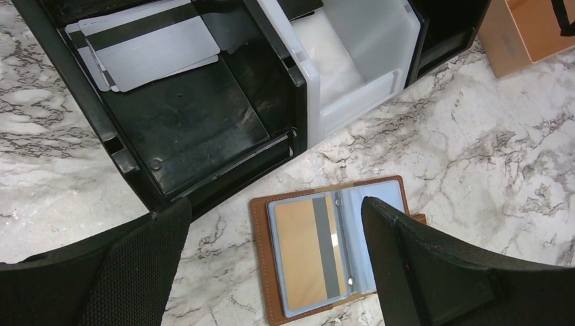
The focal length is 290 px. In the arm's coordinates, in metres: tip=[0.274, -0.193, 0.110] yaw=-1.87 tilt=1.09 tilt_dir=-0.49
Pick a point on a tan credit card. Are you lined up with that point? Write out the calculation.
Tan credit card: at (308, 237)
Going straight down, the gripper lands at: (237, 210)
Error right in the image ≈ 0.059 m
Error up in the image ≈ -0.023 m
Image right, in the arm's axes = (cos(yaw), sin(yaw)) = (cos(-1.87), sin(-1.87)) = (-0.295, -0.956)
Image up, in the arm's axes = (-sin(yaw), cos(yaw)) = (0.956, -0.295)
Move = error right * image right + error up * image up = 0.059 * (-0.295, -0.956) + (-0.023) * (0.956, -0.295) = (-0.039, -0.050) m
Target = tip + move = (0.274, -0.193) + (-0.039, -0.050) = (0.235, -0.243) m
Length of the move = sqrt((-0.039)^2 + (-0.050)^2) = 0.063 m
Lined up (within 0.02 m)? 0.063 >= 0.02, so no
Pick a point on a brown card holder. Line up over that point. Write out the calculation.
Brown card holder: at (258, 204)
Going straight down, the gripper lands at: (237, 210)
Error right in the image ≈ 0.017 m
Error up in the image ≈ 0.005 m
Image right, in the arm's axes = (cos(yaw), sin(yaw)) = (cos(-1.87), sin(-1.87)) = (-0.295, -0.956)
Image up, in the arm's axes = (-sin(yaw), cos(yaw)) = (0.956, -0.295)
Move = error right * image right + error up * image up = 0.017 * (-0.295, -0.956) + 0.005 * (0.956, -0.295) = (0.000, -0.018) m
Target = tip + move = (0.274, -0.193) + (0.000, -0.018) = (0.274, -0.211) m
Length of the move = sqrt(0.000^2 + (-0.018)^2) = 0.018 m
Lined up before moving (within 0.02 m)? 0.018 < 0.02, so yes
